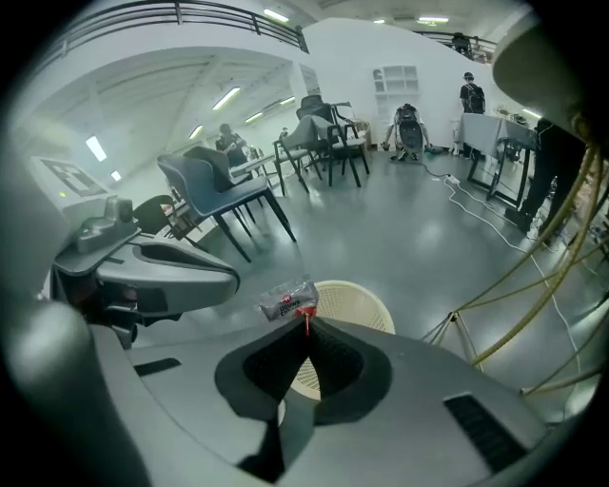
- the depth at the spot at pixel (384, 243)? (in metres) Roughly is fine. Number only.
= 0.81
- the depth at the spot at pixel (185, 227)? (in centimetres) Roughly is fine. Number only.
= 149
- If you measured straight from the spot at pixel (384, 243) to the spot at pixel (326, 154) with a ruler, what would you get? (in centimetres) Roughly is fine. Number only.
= 222
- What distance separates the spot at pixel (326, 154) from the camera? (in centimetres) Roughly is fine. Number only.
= 231
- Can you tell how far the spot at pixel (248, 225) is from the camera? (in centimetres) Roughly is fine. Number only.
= 143
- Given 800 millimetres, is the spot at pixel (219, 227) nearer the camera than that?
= No
